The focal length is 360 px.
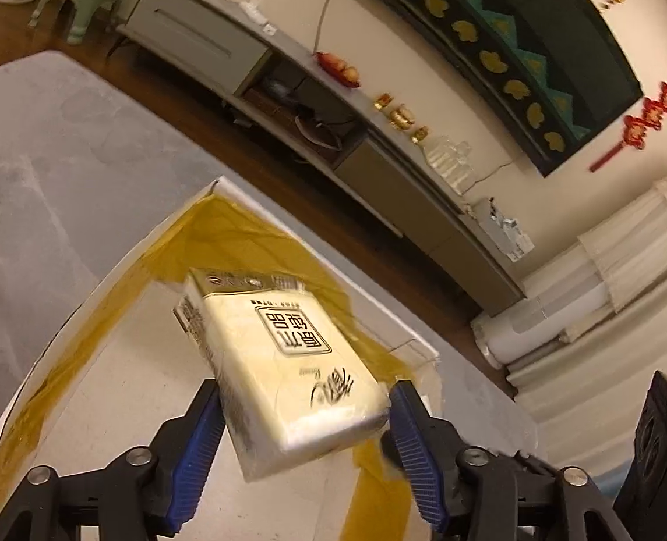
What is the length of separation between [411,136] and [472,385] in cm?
134.4

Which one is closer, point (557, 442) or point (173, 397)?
point (173, 397)

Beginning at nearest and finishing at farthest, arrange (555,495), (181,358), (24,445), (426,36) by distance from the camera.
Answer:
(555,495) < (24,445) < (181,358) < (426,36)

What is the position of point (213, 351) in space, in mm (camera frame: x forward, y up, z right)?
(103, -25, -37)

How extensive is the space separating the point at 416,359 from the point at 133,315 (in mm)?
228

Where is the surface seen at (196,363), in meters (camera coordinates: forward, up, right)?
(0.258, -0.072, -0.106)

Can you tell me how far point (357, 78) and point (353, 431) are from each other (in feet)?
5.130

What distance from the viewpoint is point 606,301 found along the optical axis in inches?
59.91

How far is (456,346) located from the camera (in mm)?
1741

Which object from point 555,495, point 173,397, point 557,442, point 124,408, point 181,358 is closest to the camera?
point 555,495

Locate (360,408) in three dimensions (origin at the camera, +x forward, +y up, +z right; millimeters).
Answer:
(106, -43, 9)

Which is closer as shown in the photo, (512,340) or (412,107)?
(412,107)

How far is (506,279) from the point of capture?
5.394 ft

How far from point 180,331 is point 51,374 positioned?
5.73 inches

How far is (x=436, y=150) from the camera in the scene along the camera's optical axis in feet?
5.085

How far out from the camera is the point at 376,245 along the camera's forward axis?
67.21 inches

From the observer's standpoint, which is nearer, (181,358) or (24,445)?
(24,445)

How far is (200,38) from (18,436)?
1.422 meters

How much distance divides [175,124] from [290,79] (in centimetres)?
58.6

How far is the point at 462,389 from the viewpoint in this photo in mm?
540

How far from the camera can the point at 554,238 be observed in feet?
6.103

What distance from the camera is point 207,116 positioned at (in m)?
1.385

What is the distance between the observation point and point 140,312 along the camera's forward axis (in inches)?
9.74
